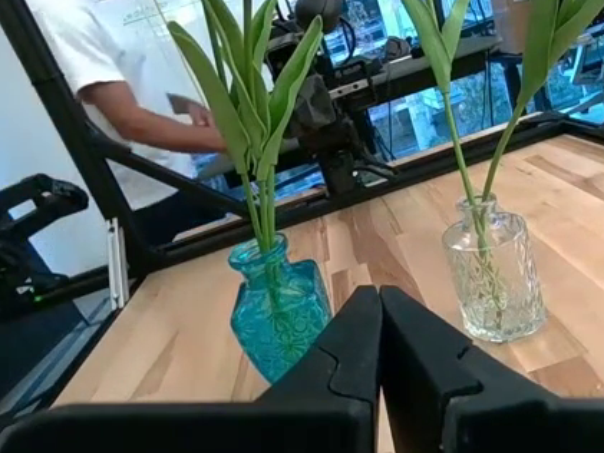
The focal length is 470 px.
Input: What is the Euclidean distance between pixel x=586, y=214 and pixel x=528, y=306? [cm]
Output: 20.4
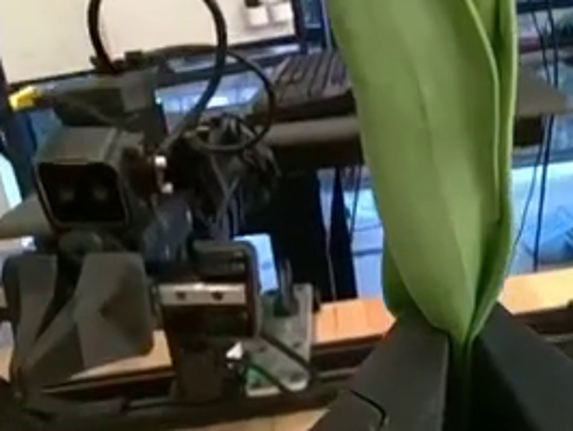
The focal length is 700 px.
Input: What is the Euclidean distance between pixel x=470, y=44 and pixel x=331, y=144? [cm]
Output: 81.0
